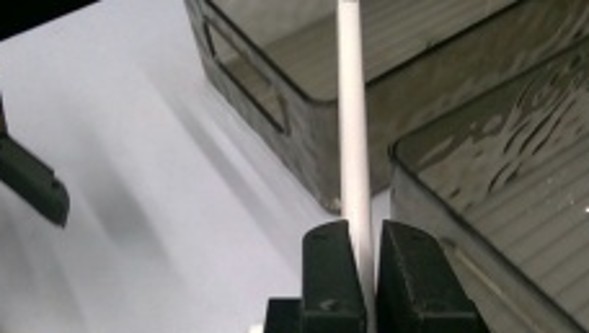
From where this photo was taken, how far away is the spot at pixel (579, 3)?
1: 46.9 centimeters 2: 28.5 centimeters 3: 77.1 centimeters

2

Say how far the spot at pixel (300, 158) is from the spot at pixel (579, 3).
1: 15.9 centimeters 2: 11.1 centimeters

1

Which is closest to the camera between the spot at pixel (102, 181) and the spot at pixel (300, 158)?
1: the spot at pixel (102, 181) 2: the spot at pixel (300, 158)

2

